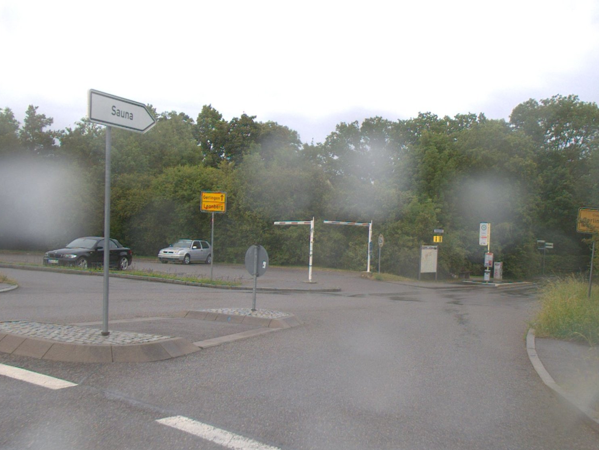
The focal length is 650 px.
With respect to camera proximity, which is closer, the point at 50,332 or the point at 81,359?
the point at 81,359

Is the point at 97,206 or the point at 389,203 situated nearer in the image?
the point at 389,203

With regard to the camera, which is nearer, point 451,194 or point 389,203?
point 389,203

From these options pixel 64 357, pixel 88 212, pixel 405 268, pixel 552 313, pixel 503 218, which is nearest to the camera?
pixel 64 357

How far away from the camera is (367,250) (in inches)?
1523

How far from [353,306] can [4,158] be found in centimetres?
3521

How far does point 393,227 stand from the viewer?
129 feet

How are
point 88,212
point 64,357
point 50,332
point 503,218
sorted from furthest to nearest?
1. point 503,218
2. point 88,212
3. point 50,332
4. point 64,357

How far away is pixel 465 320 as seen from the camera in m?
14.3

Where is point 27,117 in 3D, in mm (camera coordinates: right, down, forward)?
(-26493, -9941, 63571)

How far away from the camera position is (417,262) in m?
39.2

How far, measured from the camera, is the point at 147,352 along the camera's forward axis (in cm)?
719

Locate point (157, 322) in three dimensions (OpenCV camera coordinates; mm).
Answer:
(-2173, 1416, 9953)

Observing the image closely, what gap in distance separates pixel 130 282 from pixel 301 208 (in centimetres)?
2337

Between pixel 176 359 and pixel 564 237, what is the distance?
72433 mm

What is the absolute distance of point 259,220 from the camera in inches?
1643

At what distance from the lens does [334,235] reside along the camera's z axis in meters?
40.5

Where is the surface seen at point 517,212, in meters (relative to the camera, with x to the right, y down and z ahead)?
(19.42, -1.05, 57.55)

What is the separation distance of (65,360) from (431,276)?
35.0m

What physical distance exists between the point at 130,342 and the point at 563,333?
26.3 feet

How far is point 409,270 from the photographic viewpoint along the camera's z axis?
39.0m

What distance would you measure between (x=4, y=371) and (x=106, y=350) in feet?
3.51

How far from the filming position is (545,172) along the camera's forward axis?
76116 millimetres
